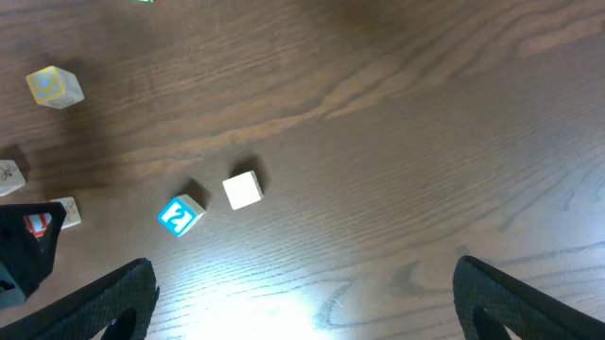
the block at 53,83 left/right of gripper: left
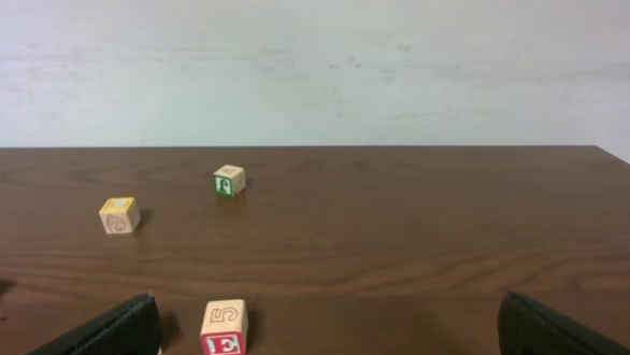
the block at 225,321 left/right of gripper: left
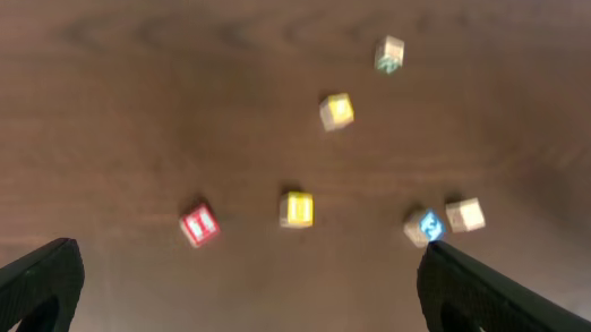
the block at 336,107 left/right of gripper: right
